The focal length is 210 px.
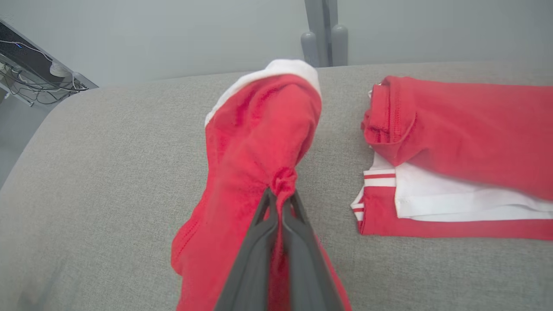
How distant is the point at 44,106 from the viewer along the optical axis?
1245mm

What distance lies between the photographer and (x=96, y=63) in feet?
2.394

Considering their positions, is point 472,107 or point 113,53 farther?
point 113,53

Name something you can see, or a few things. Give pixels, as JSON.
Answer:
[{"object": "red garment", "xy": [255, 142]}]

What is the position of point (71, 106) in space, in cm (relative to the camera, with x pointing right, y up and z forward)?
(-46.6, 15.1, 46.8)

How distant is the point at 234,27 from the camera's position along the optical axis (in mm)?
533

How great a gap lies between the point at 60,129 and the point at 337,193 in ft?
1.936

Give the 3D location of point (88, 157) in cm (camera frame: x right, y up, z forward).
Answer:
(-33.4, 2.6, 37.0)

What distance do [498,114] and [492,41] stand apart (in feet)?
1.551

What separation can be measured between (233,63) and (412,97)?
1.889ft

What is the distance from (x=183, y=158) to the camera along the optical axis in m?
0.293

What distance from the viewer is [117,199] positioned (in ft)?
0.988

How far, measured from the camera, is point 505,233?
159mm

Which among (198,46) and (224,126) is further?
(198,46)

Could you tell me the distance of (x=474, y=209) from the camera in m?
0.162

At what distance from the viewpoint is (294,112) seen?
0.110 metres

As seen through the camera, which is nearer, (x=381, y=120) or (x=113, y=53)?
(x=381, y=120)

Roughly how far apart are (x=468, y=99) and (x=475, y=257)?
13.3cm
